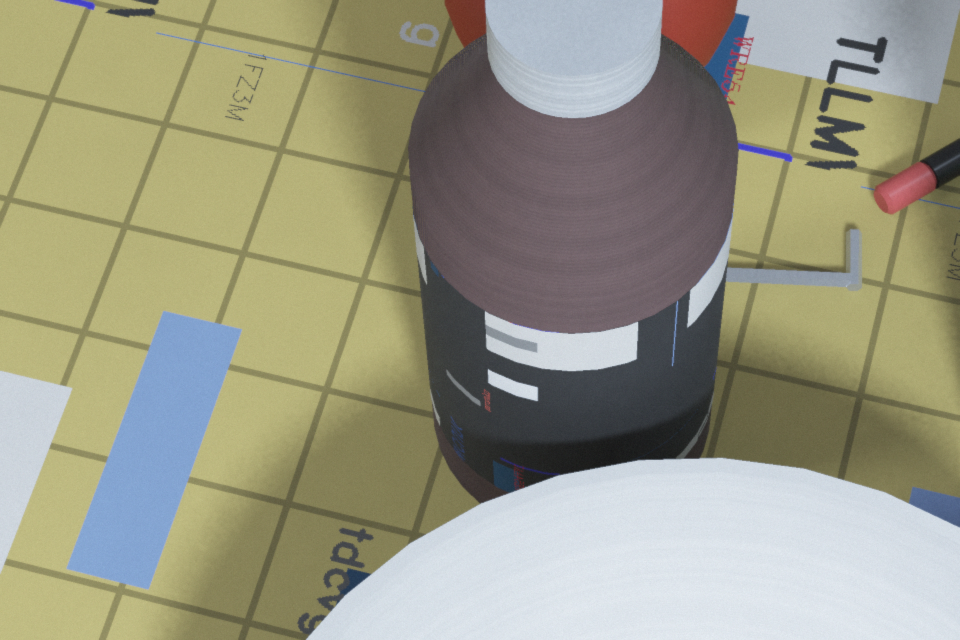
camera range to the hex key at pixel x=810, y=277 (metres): 0.599
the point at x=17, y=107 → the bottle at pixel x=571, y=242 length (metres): 0.203
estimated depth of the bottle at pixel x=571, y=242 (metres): 0.475
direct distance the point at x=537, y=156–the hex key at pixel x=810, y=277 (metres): 0.148
